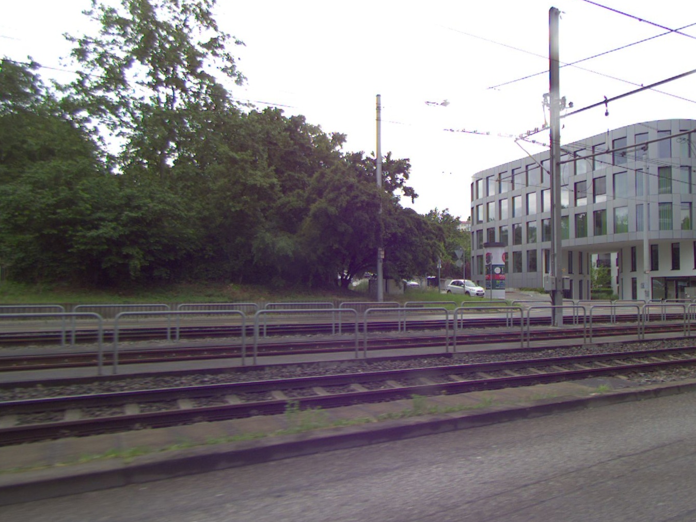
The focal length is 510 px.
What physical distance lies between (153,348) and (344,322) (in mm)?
7845

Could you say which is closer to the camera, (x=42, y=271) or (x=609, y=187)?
(x=42, y=271)

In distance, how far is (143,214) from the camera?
23840 mm

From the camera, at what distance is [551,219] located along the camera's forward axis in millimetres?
18176

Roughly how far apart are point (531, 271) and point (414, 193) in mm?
37904

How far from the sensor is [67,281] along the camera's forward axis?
80.8 ft

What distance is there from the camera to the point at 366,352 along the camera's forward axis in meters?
9.78

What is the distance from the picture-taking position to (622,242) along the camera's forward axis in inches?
2293

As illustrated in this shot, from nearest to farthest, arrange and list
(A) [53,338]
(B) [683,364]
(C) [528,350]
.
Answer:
(B) [683,364]
(C) [528,350]
(A) [53,338]

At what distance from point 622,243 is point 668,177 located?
11291 millimetres

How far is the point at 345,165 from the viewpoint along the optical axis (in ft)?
94.2

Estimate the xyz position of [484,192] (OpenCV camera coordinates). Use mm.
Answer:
(19331, -9275, 70757)

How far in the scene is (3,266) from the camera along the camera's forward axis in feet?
81.4

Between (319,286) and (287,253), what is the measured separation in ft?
8.34

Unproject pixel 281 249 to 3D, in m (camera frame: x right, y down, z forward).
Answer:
(-3.28, -0.53, 25.57)

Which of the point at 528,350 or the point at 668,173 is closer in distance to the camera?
the point at 528,350

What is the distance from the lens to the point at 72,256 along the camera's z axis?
2307 centimetres

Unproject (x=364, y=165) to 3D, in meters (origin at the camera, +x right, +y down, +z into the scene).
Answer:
(1.02, -5.34, 29.84)

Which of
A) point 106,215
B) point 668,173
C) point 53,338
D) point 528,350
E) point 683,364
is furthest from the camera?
point 668,173

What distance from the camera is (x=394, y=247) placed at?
32.3 meters

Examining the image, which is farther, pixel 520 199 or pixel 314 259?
pixel 520 199

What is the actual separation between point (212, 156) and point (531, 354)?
78.5 feet

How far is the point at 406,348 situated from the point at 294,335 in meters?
3.95
